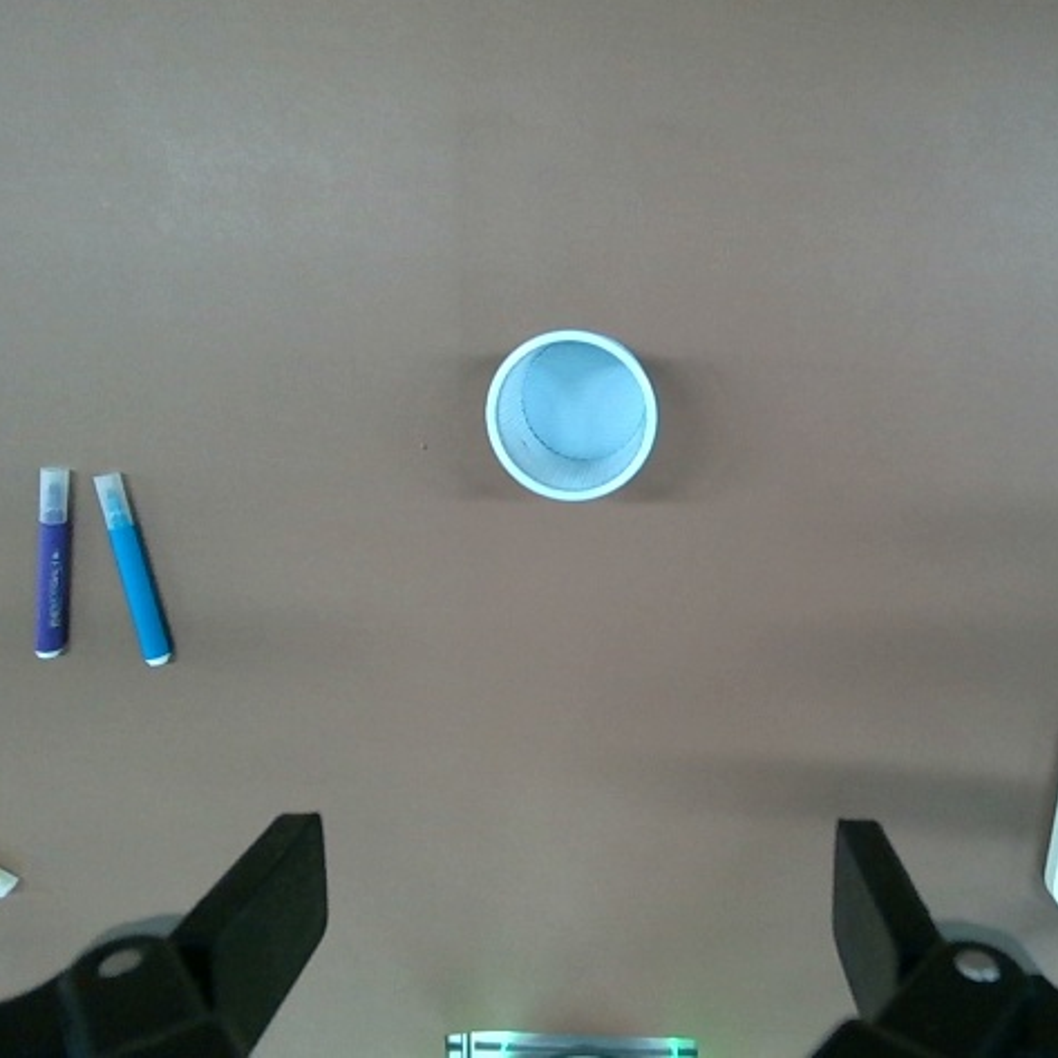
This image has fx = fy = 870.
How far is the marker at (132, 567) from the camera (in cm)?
58.3
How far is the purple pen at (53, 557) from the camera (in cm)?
60.4
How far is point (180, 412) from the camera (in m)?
0.554
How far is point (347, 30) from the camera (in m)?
0.499
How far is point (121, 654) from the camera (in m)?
0.596
